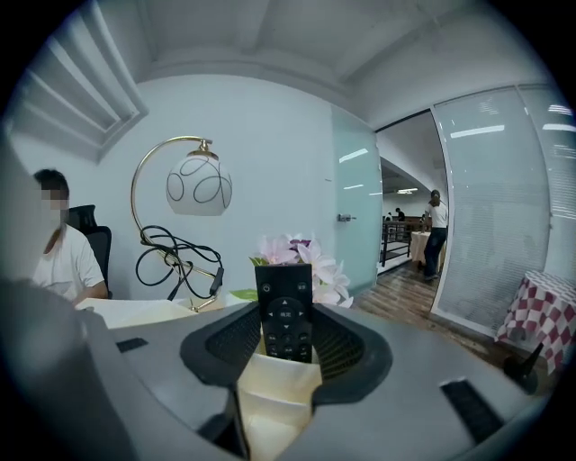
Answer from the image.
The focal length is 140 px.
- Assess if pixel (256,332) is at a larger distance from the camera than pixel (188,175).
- no
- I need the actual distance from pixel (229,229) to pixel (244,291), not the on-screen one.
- 35.2 inches
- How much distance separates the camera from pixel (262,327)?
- Close to 4.0 inches.
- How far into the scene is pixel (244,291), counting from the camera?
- Its depth is about 7.8 inches.
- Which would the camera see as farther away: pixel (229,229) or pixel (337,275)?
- It's pixel (229,229).
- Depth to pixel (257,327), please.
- Roughly 3.9 inches.
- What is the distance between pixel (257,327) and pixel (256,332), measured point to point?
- About 0.2 inches apart.
